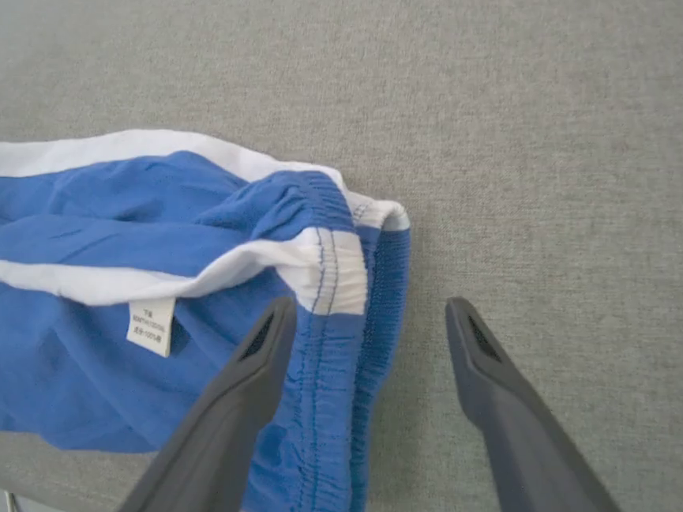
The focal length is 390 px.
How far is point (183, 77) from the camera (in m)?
0.23
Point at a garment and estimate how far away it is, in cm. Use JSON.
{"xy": [88, 224], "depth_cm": 16.7}
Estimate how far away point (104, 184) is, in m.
0.19
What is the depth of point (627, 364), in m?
0.14
